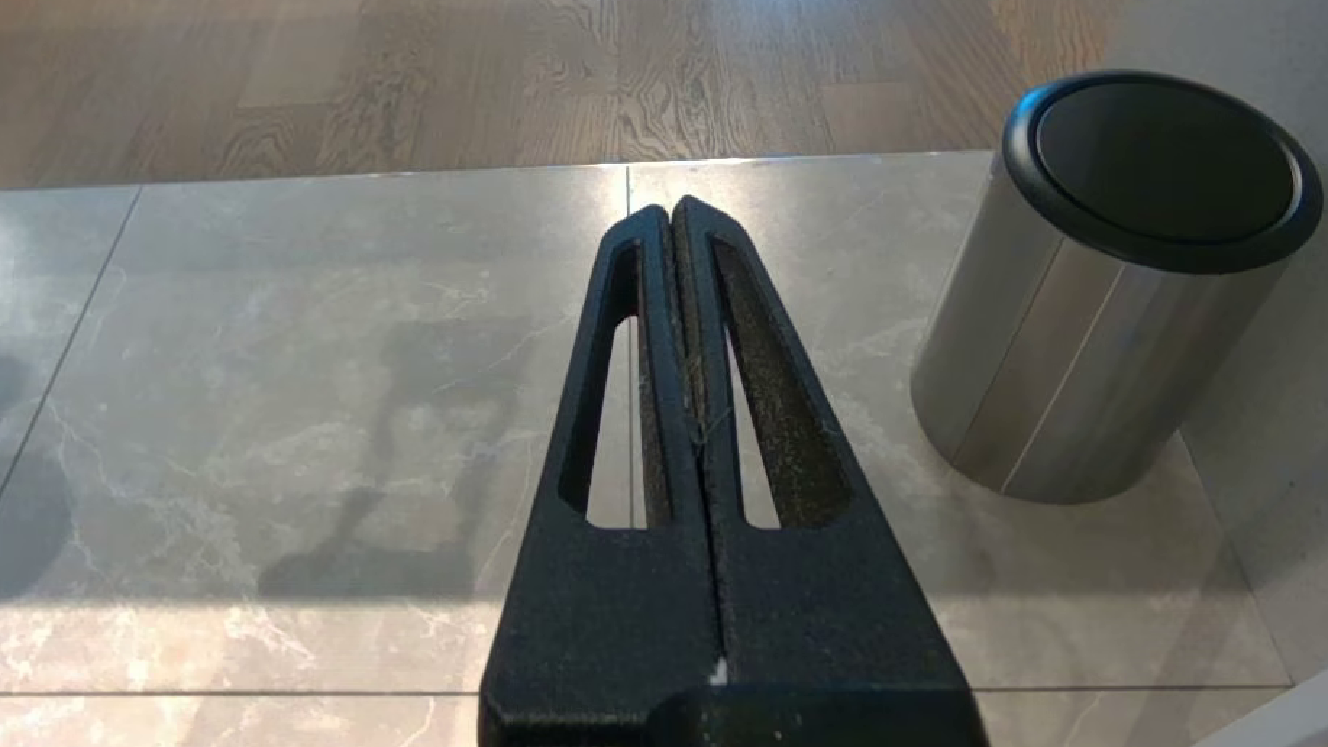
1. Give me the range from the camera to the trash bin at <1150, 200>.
approximately 57.2 cm
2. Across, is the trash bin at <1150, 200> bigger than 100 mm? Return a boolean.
true
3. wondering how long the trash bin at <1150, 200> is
approximately 33.7 cm
